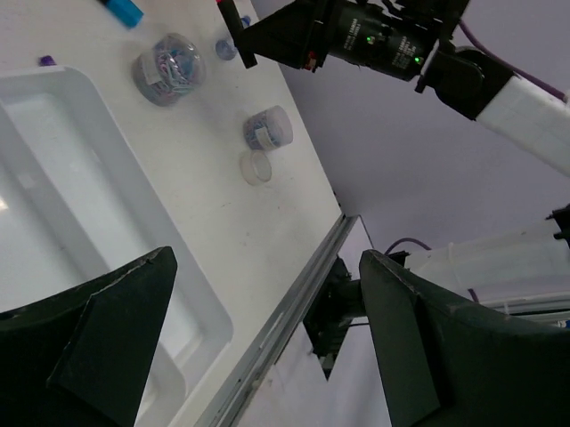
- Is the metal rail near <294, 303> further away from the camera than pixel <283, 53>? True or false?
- True.
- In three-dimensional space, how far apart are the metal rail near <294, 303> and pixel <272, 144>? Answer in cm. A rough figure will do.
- I'd say 24 cm.
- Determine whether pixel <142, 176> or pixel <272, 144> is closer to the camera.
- Closer: pixel <142, 176>
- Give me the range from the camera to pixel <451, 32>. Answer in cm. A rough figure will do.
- Pixel <451, 32> sits about 34 cm away.
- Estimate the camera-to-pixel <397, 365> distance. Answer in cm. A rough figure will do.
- Roughly 10 cm.
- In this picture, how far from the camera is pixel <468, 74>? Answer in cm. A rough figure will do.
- Estimated at 34 cm.
